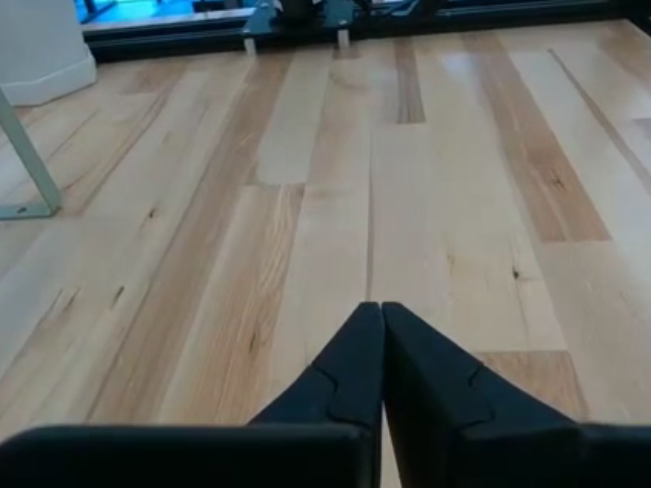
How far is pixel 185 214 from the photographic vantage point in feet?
1.132

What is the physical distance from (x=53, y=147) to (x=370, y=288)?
0.348 m

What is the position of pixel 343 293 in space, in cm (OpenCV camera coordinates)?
(1.0, 2.6, 26.8)

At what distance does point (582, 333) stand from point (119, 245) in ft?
0.904

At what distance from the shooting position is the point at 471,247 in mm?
284

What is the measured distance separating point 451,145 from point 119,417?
0.938 feet

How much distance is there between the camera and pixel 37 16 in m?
0.500

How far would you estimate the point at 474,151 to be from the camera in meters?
0.364

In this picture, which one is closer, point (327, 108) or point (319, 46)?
point (327, 108)

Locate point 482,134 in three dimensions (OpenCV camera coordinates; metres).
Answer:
(0.122, -0.085, 0.383)

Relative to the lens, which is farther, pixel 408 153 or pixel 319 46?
pixel 319 46

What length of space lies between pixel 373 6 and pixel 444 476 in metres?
0.625

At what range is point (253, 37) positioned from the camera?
23.05 inches

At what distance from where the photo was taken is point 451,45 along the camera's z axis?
54.3cm

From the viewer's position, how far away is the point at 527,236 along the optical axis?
0.937 feet

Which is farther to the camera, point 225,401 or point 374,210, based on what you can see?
point 374,210

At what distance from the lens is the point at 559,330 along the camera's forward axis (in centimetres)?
23.2

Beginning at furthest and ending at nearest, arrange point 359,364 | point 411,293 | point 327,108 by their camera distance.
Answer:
1. point 327,108
2. point 411,293
3. point 359,364

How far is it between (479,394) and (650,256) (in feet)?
0.821

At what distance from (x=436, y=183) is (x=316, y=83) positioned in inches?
8.62

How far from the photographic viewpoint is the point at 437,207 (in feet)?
1.041

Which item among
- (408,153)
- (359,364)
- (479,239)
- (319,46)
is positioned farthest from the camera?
(319,46)

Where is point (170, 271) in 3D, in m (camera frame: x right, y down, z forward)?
(-0.093, 0.017, 0.300)
